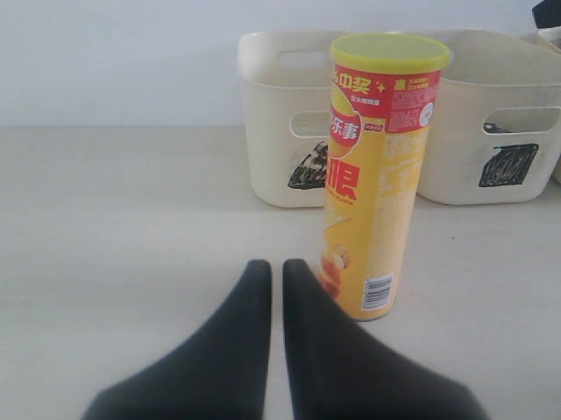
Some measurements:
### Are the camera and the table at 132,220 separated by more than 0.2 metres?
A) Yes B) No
A

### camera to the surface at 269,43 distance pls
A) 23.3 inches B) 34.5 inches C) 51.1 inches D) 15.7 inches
A

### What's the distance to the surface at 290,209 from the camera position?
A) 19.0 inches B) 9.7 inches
A

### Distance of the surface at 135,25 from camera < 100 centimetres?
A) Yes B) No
A

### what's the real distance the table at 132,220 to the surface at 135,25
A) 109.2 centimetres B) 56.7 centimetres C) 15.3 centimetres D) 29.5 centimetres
D

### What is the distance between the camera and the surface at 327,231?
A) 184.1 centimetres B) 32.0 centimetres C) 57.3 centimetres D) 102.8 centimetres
B

